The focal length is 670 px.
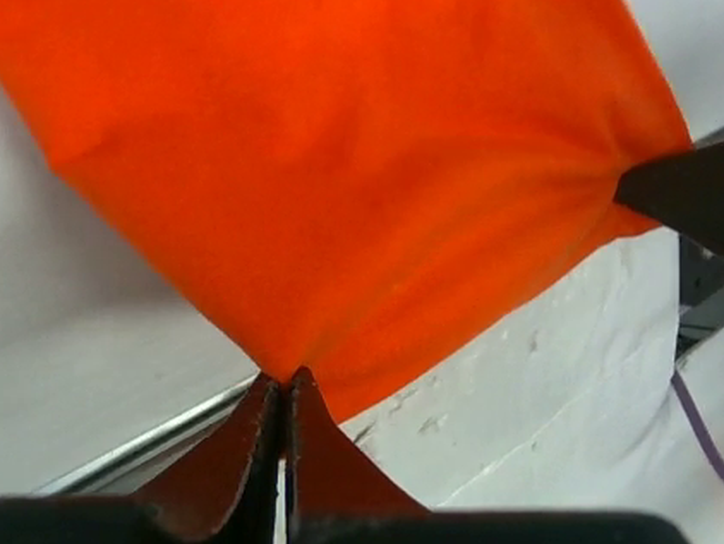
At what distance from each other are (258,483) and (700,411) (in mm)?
436

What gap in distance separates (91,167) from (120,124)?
0.014 metres

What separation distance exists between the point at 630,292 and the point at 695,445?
15.9 cm

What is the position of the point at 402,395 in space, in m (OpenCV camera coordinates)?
(0.017, 0.052, 0.282)

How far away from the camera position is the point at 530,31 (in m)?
0.226

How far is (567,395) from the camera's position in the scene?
0.352 m

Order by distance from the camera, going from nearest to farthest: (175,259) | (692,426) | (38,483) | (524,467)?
(175,259)
(38,483)
(524,467)
(692,426)

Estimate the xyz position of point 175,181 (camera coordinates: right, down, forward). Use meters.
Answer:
(-0.053, -0.026, 0.187)

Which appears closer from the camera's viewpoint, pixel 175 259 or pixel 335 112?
pixel 175 259

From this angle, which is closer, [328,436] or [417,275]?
[328,436]

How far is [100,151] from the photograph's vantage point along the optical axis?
181mm

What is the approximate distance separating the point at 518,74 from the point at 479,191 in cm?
4.4

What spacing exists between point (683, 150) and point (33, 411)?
0.778ft

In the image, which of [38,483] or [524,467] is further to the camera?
[524,467]

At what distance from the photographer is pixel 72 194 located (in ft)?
0.651

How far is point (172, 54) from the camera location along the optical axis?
19.0 centimetres

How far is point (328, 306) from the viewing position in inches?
7.47

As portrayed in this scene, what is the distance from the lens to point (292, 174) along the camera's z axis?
207mm

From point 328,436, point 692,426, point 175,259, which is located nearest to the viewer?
point 328,436

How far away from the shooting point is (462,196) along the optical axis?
0.218 m

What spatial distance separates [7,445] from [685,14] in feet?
1.236

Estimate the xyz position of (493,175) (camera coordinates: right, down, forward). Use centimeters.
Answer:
(4.2, -3.1, 22.1)

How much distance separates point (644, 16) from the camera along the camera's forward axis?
0.346 meters
